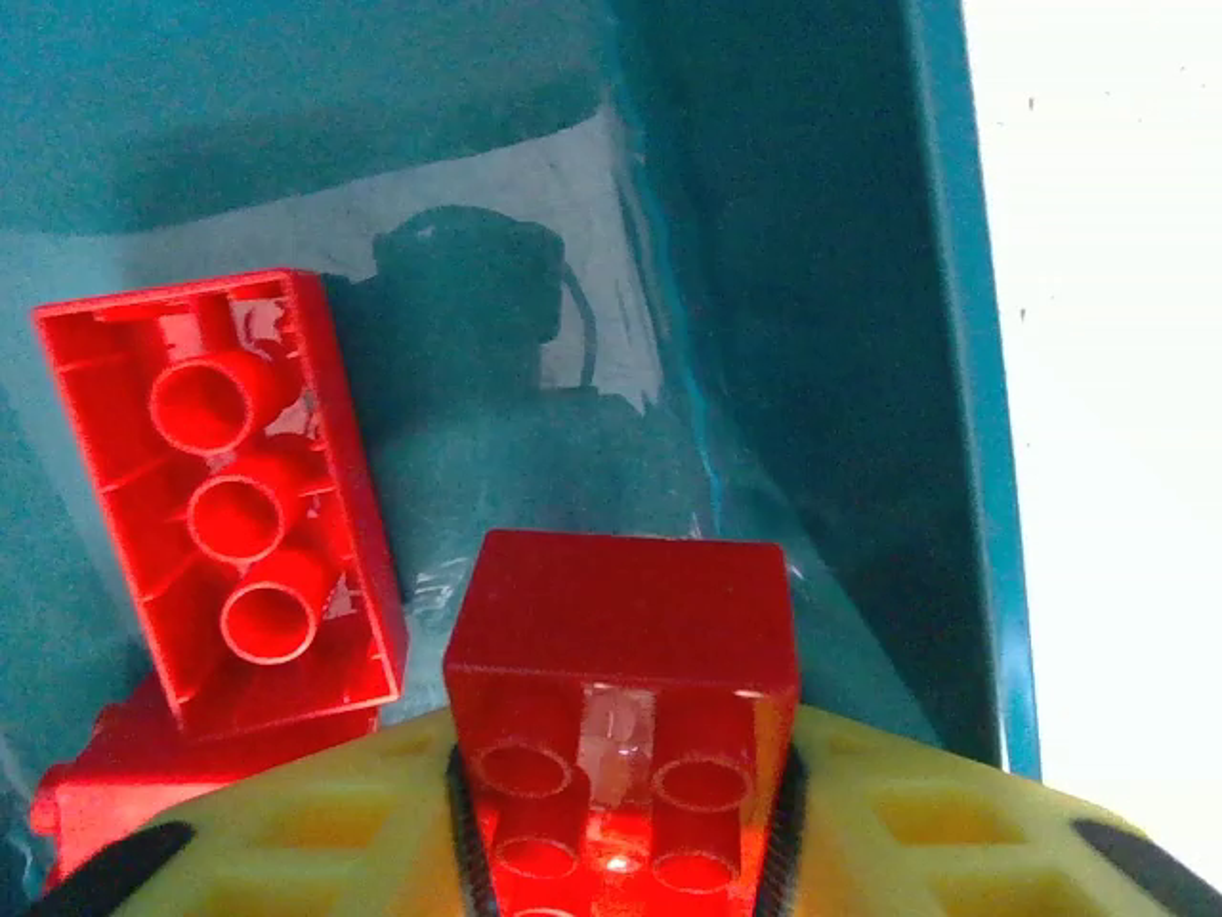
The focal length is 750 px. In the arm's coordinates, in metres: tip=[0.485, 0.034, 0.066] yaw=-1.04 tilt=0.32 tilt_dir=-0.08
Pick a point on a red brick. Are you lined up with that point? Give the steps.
Red brick: at (621, 642)
Spot straight below the gripper: (625, 743)
Gap right in the picture ≈ -0.003 m
Gap up in the picture ≈ 0.022 m
Picture right, in the arm's axes = (cos(yaw), sin(yaw)) = (cos(-1.04), sin(-1.04)) = (0.506, -0.862)
Picture up, in the arm's axes = (-sin(yaw), cos(yaw)) = (0.862, 0.506)
Move = gap right × picture right + gap up × picture up = -0.003 × (0.506, -0.862) + 0.022 × (0.862, 0.506) = (0.017, 0.014) m
Target = tip + move = (0.485, 0.034) + (0.017, 0.014) = (0.502, 0.048) m
Distance to move = √(0.017² + 0.014²) = 0.022 m
Lined up (within 0.02 m)? 0.022 ≥ 0.02, so no
